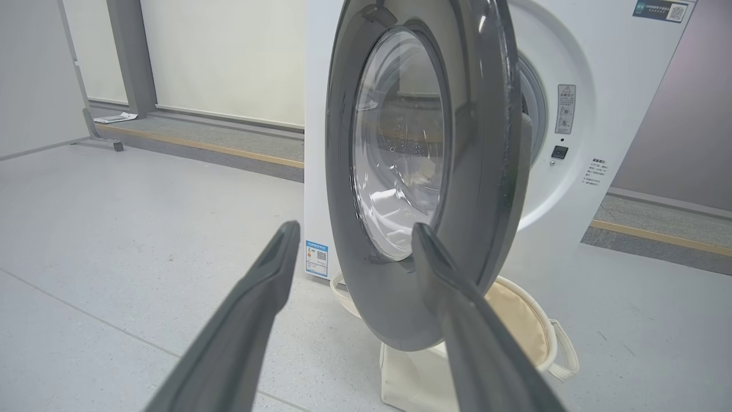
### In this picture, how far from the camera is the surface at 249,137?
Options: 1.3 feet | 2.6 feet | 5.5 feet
5.5 feet

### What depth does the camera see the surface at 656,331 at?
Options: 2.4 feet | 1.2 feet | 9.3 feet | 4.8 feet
2.4 feet

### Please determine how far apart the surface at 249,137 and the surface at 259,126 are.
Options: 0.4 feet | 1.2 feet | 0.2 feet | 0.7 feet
0.7 feet

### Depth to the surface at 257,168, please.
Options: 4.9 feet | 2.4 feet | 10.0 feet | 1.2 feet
4.9 feet

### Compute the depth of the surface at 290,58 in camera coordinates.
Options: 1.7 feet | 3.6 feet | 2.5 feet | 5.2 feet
5.2 feet

